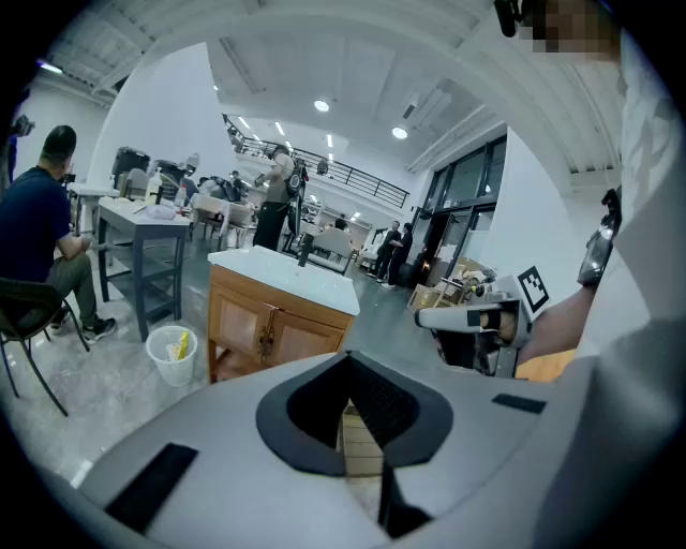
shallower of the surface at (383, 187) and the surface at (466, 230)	surface at (466, 230)
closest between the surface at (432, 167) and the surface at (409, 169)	surface at (432, 167)
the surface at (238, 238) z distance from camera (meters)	2.23
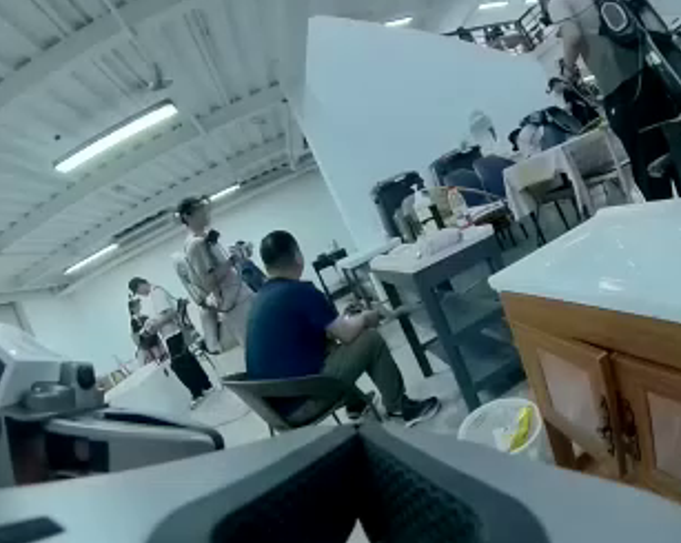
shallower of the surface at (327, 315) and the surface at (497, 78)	surface at (327, 315)
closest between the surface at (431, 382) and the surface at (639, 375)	surface at (639, 375)
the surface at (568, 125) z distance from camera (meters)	2.92
